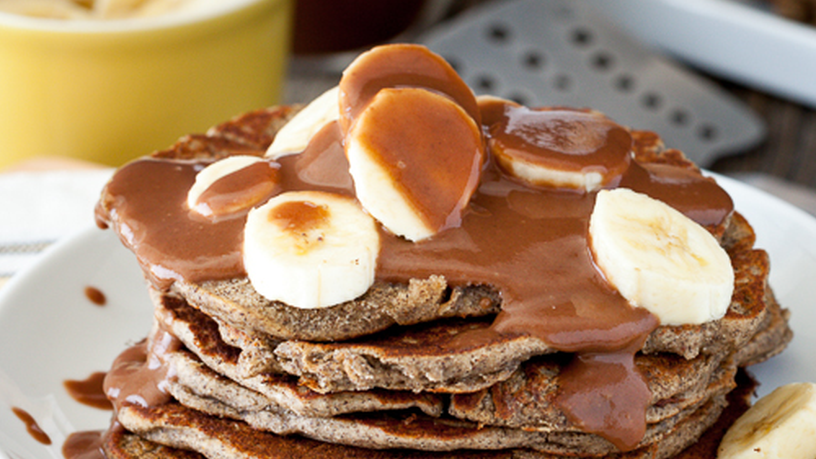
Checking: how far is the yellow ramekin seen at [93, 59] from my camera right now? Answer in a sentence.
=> From where the picture was taken, the yellow ramekin seen at [93, 59] is about 71.6 cm away.
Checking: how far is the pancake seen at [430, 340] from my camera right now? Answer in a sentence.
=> From where the picture was taken, the pancake seen at [430, 340] is about 54.0 cm away.
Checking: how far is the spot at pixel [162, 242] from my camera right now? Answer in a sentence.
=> From where the picture was taken, the spot at pixel [162, 242] is about 55.2 cm away.
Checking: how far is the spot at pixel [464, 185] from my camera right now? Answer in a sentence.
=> From where the picture was taken, the spot at pixel [464, 185] is about 55.1 cm away.
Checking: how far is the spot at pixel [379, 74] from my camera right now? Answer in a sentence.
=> From where the picture was taken, the spot at pixel [379, 74] is about 56.3 cm away.
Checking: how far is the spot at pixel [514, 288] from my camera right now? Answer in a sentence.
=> From where the picture was taken, the spot at pixel [514, 288] is about 54.1 cm away.
